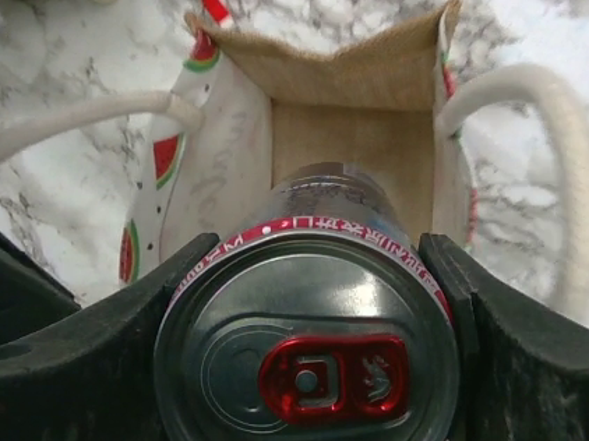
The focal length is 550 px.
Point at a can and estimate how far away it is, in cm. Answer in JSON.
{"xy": [307, 348], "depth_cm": 9.1}
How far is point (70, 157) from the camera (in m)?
0.42
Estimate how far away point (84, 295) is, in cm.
40.2
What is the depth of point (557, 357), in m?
0.07
